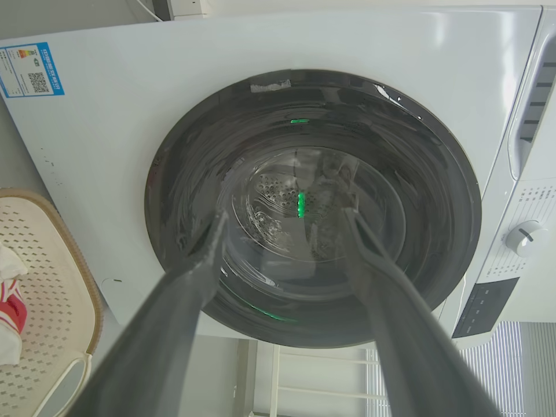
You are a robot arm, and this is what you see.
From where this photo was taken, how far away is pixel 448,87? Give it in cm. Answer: 32.3
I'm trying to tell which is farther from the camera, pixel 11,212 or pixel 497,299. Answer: pixel 497,299
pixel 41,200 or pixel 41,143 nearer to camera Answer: pixel 41,200
